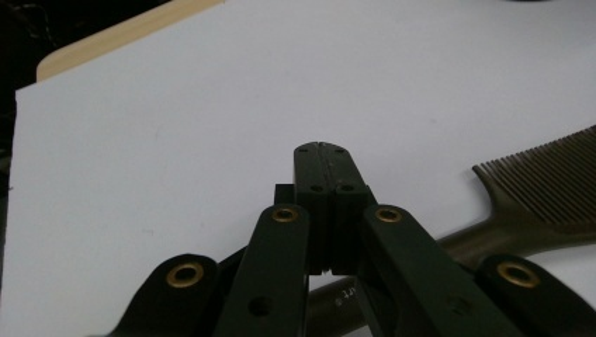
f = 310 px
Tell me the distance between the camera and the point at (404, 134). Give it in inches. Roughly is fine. roughly 7 inches
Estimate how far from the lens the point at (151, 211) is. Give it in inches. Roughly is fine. roughly 7 inches
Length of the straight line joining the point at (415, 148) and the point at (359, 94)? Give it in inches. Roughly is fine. roughly 2 inches
